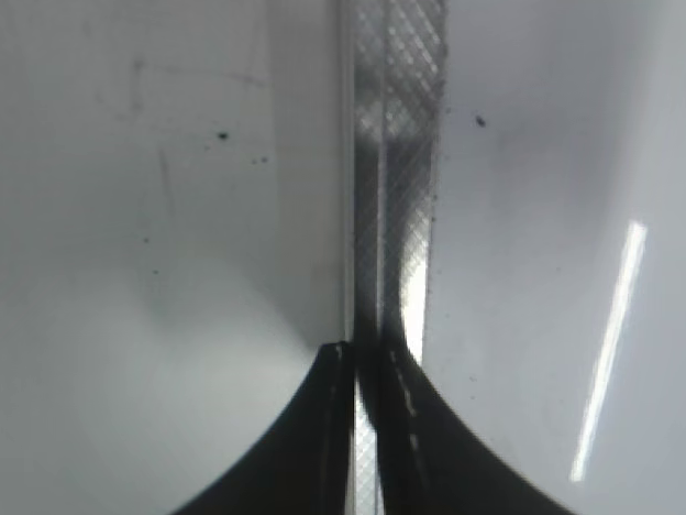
**What is the true 3D distance from point x=494, y=322 to point x=433, y=403?**
1.4 inches

**I want to know how far point x=29, y=135 is from the camera.**
3.7 inches

**how far away is point x=13, y=344 from the camera in this shot**
4.4 inches

**What's the range from the camera to point x=301, y=232?**
4.2 inches

**Judge whether point x=447, y=363 lies more than 7 inches away from the camera. Answer yes or no.**
No

**Give me the depth of point x=190, y=473.**
5.2 inches

**how far is point x=29, y=135 from point x=13, y=344 in real life**
1.7 inches

**what is distance of point x=494, y=322 to the camera**
4.8 inches

